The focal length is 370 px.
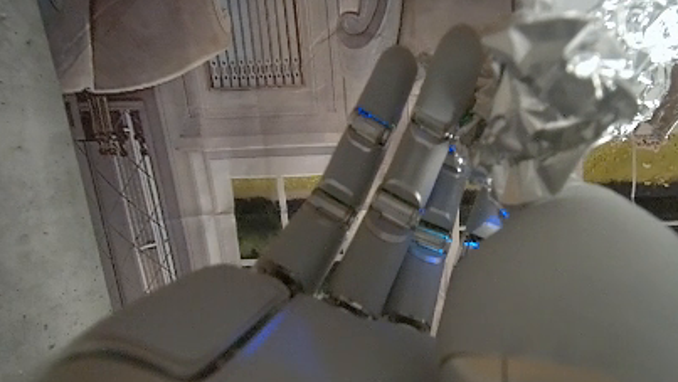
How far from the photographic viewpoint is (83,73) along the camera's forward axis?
23.76 inches

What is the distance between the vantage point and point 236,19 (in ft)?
1.935

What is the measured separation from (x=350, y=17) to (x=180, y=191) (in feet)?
1.127

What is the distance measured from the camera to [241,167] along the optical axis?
62.1cm

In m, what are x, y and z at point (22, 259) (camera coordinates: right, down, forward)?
(-0.435, 0.097, 0.644)

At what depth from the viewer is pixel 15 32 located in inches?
25.91

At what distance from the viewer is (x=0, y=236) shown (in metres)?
0.622

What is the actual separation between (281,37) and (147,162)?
0.253 metres

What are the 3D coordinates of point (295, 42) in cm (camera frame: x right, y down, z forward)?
(-5.3, -19.0, 58.1)

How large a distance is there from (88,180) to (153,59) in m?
0.188

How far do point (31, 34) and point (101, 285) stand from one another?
1.152ft

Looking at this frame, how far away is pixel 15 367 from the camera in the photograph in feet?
2.064

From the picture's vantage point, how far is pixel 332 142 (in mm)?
587

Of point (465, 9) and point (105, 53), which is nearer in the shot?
point (465, 9)

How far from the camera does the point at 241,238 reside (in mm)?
637

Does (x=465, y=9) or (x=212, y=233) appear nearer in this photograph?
(x=465, y=9)

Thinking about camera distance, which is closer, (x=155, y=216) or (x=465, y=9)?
(x=465, y=9)

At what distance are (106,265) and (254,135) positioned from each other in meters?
0.289

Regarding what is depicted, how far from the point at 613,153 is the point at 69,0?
2.485 ft

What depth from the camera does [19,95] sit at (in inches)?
25.91

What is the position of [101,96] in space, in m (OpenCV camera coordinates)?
(-0.304, -0.111, 0.603)
